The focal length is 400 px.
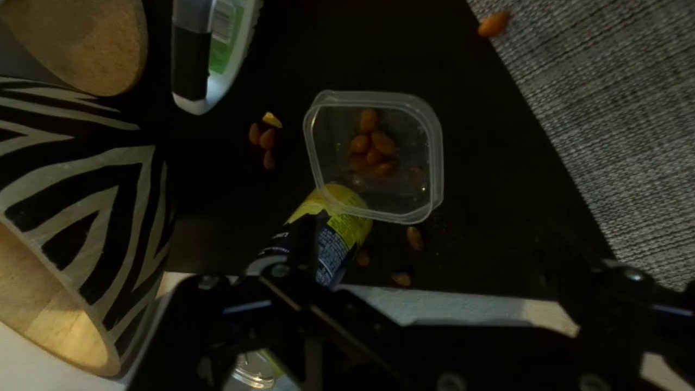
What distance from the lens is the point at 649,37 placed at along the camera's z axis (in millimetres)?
180

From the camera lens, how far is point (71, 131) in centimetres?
29.9

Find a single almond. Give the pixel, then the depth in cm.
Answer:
(494, 24), 20.0 cm

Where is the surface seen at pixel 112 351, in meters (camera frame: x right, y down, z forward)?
(-0.181, 0.120, 0.309)

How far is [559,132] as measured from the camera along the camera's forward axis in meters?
0.22

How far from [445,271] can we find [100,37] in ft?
1.10

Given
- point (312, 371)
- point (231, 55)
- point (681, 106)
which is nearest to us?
point (312, 371)

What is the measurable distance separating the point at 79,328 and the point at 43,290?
0.07 meters

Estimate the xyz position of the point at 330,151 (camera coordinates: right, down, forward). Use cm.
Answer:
(-1.2, -3.2, 29.4)

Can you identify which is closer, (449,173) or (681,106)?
(681,106)

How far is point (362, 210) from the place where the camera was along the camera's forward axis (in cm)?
29.0

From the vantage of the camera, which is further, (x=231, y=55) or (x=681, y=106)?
(x=231, y=55)

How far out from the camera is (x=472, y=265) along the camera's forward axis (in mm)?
305

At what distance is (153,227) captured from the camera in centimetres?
34.6

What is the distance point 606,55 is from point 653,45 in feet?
0.06

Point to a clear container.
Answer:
(402,196)

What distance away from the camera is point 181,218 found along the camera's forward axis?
449mm

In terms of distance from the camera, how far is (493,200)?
265mm

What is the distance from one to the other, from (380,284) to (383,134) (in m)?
0.16
